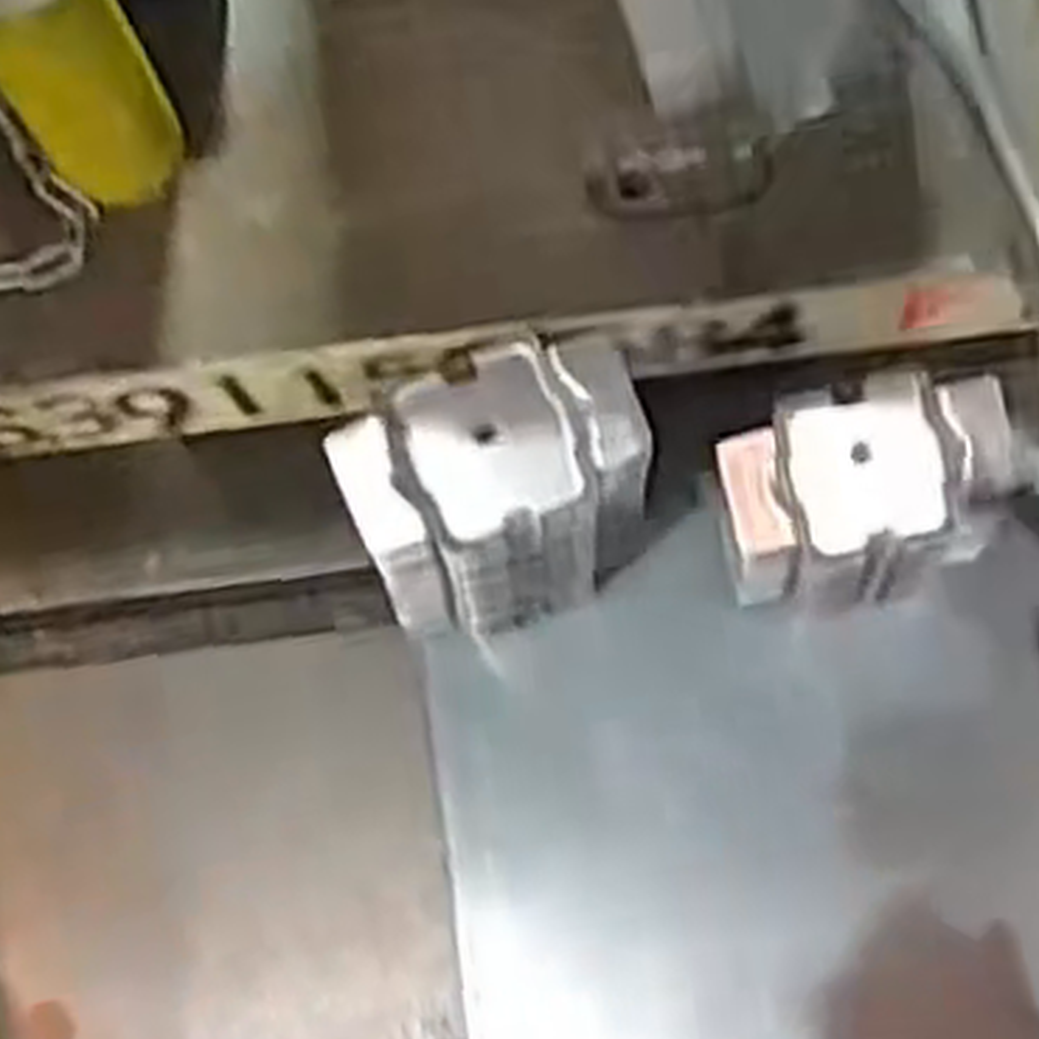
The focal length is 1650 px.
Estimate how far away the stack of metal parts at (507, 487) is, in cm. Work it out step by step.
Edge pixels: (361, 543), (650, 427)
Actual span ≈ 10.4 cm
Span in the image = √((650 − 361)² + (543 − 427)²) = 311 px
Distance from the camera = focal length × actual span / span in the image = 1650 × 10.4 / 311 = 55.2 cm
